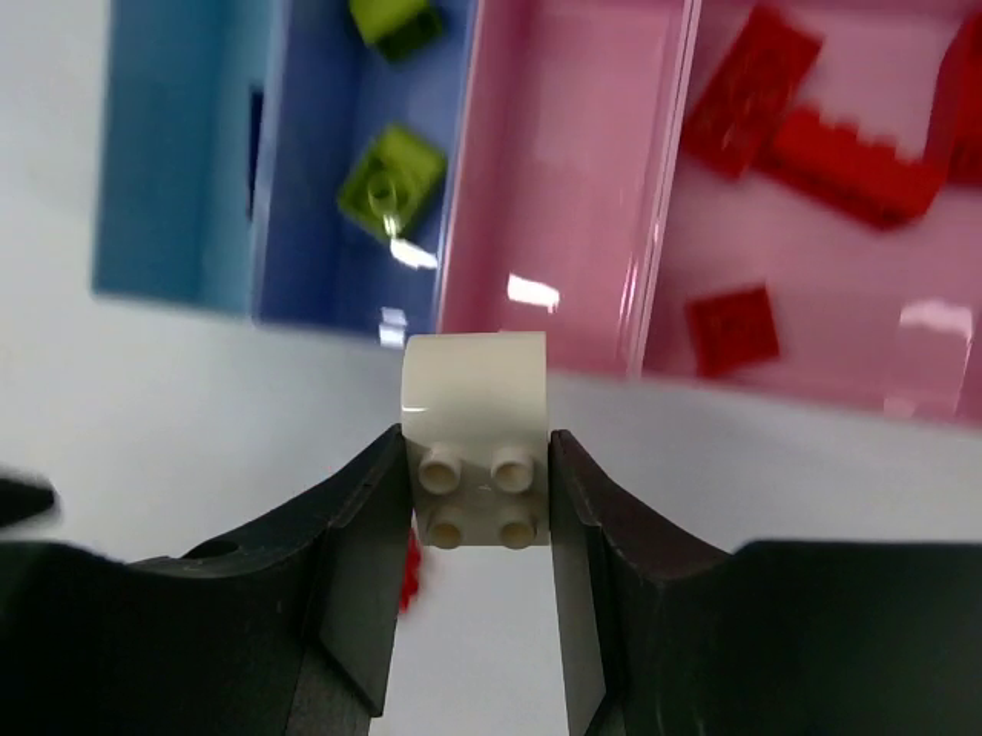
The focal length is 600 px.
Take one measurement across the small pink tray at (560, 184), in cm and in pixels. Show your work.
Physical span ≈ 7.6 cm
Edge pixels: (457, 158), (668, 191)
Span in the image = √((668 - 457)² + (191 - 158)²) = 214 px
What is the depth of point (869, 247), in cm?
26.2
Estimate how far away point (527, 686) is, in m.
0.31
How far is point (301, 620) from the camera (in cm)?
6.6
